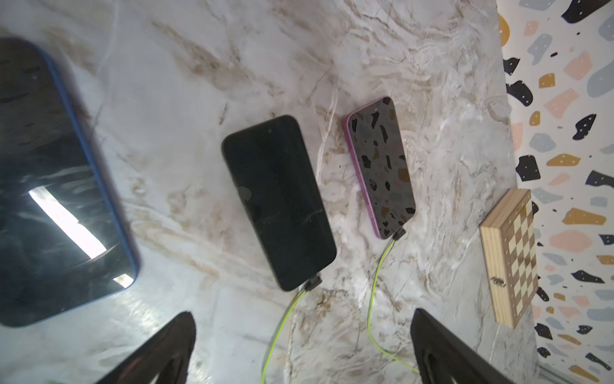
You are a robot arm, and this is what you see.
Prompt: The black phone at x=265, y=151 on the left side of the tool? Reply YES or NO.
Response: YES

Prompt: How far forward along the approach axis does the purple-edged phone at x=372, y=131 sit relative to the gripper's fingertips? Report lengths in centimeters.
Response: 17.6 cm

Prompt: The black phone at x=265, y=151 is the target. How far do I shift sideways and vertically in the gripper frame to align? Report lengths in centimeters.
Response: 3.2 cm left, 4.0 cm up

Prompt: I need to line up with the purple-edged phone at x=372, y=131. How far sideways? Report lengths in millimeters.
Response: 74 mm right

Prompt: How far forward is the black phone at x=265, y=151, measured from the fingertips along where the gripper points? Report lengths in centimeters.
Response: 11.9 cm

